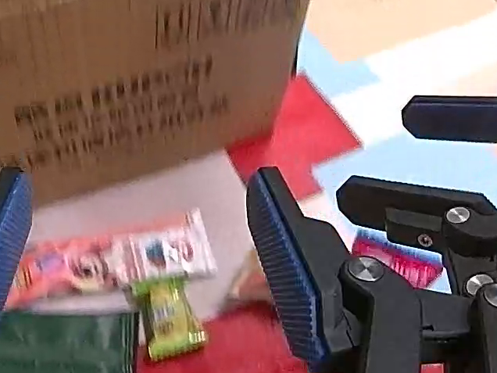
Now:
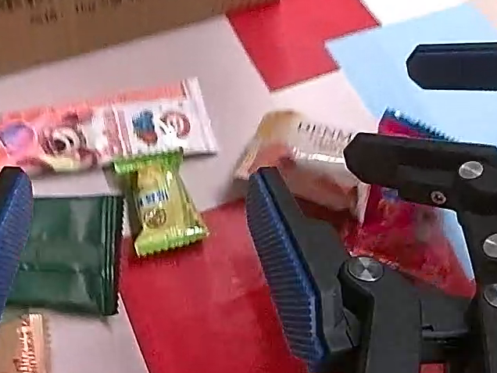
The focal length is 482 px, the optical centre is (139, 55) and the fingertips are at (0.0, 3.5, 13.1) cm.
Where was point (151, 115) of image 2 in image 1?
[161, 243]
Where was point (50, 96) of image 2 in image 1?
[77, 229]
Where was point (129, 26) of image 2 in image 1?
[141, 165]
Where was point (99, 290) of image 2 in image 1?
out of view
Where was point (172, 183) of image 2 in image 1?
[178, 301]
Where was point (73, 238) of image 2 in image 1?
[99, 345]
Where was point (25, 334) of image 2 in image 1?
out of view
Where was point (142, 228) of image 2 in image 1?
[154, 336]
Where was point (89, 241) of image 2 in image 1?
[112, 347]
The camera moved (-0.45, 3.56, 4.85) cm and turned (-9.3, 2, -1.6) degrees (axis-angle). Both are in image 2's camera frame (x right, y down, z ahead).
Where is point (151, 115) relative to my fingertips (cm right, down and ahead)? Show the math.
In image 1: (161, 243)
Lens distortion: too large to triangulate
Depth by eye ≈ 21.8 cm
Right of the camera = (x − centre x) × depth ÷ focal length = (151 − 139) × 21.8 ÷ 482 = 0.5 cm
Down from the camera = (y − centre y) × depth ÷ focal length = (115 − 55) × 21.8 ÷ 482 = 2.7 cm
Offset = (right, down, depth) − fingertips = (0.5, 2.7, 21.8) − (0.0, 3.5, 13.1) = (0.5, -0.8, 8.7) cm
Between the fingers? no
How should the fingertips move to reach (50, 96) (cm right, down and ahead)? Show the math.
In image 1: (77, 229)
Lens distortion: too large to triangulate
Depth by eye ≈ 23.5 cm
Right of the camera = (x − centre x) × depth ÷ focal length = (50 − 139) × 23.5 ÷ 482 = -4.3 cm
Down from the camera = (y − centre y) × depth ÷ focal length = (96 − 55) × 23.5 ÷ 482 = 2.0 cm
Offset = (right, down, depth) − fingertips = (-4.3, 2.0, 23.5) − (0.0, 3.5, 13.1) = (-4.3, -1.5, 10.4) cm
Between the fingers? no
